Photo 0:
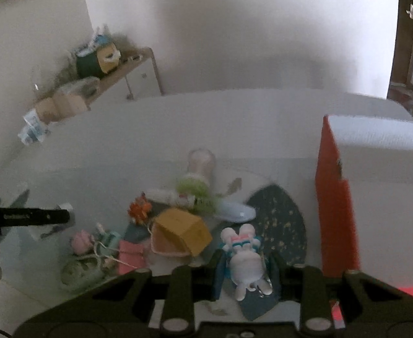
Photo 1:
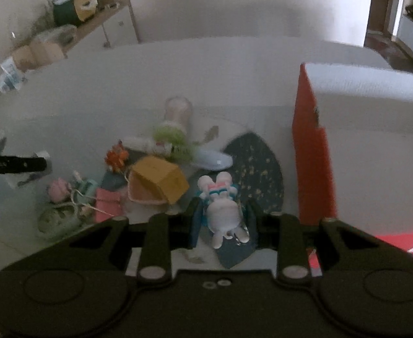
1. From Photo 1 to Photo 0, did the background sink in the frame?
yes
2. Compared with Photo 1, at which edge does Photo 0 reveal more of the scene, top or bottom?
top
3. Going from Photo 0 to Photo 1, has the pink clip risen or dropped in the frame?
risen
